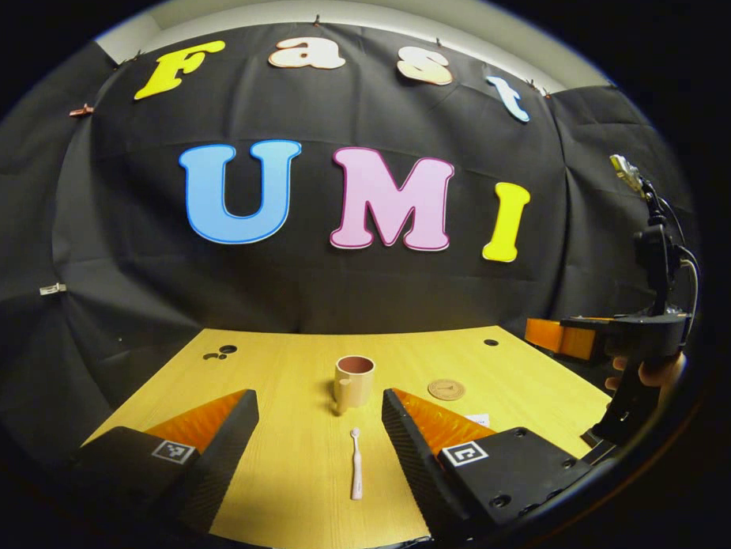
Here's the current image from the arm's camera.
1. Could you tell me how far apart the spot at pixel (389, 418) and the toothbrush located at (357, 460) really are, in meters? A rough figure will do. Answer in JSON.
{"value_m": 0.29}
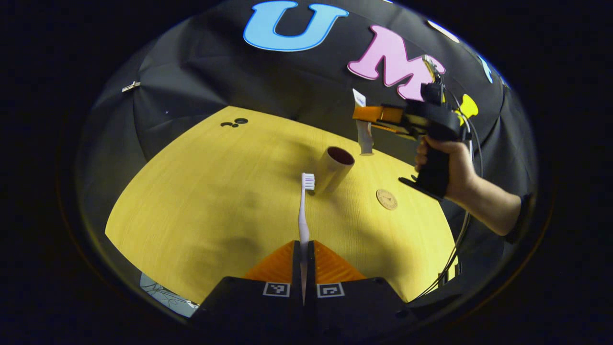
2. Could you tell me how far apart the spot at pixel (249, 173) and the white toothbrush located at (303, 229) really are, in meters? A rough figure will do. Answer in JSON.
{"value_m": 0.25}
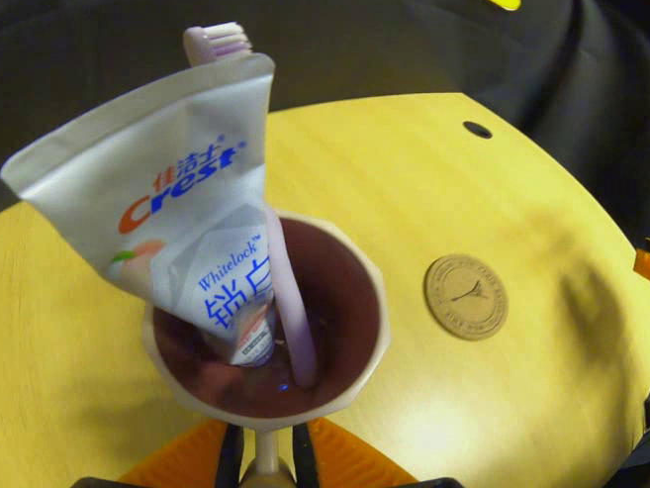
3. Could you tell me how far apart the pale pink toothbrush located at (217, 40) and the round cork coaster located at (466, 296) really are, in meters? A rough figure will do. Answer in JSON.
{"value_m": 0.28}
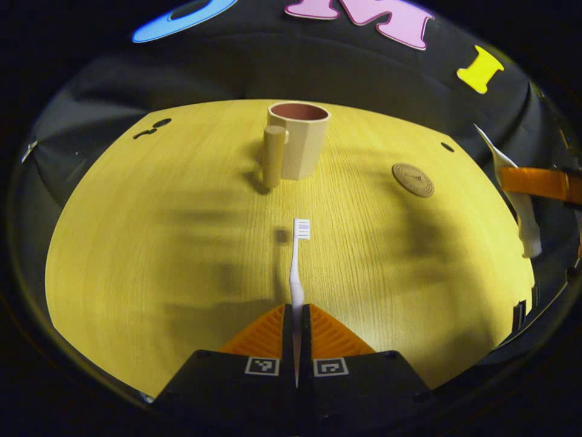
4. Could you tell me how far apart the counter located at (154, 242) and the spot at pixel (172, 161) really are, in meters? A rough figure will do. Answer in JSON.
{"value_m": 0.17}
